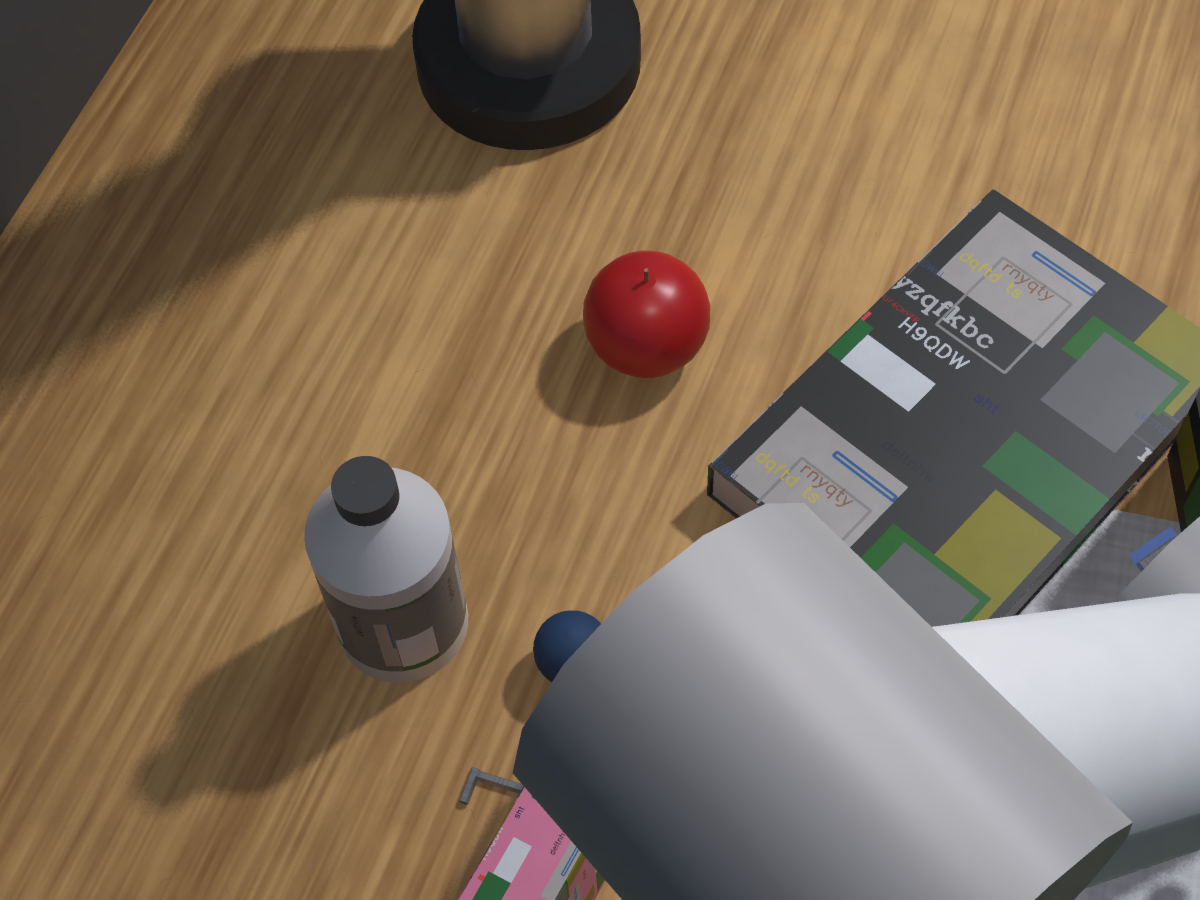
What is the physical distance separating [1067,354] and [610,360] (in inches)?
9.81

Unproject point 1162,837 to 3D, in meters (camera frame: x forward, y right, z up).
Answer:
(0.534, 0.160, -0.110)

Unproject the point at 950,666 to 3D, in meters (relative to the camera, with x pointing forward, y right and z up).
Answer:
(0.458, 0.086, -0.053)

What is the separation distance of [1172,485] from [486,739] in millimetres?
395

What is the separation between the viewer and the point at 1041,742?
0.454 meters

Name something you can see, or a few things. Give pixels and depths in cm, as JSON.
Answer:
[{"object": "hex key", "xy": [486, 779], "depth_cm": 94.3}, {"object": "bottle", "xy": [387, 570], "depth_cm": 87.8}]

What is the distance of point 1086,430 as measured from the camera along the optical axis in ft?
3.274

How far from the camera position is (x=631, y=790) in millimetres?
446

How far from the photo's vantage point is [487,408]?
1055 millimetres

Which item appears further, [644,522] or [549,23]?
[549,23]

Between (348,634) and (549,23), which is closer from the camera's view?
(348,634)

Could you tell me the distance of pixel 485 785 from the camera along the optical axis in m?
0.947

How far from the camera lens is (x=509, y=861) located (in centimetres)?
83.2

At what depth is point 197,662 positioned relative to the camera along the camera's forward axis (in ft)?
3.227

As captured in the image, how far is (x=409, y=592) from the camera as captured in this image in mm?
889

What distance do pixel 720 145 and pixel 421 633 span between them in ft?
1.260

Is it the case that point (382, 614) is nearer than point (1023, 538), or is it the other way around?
point (382, 614)

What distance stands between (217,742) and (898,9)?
0.622 meters
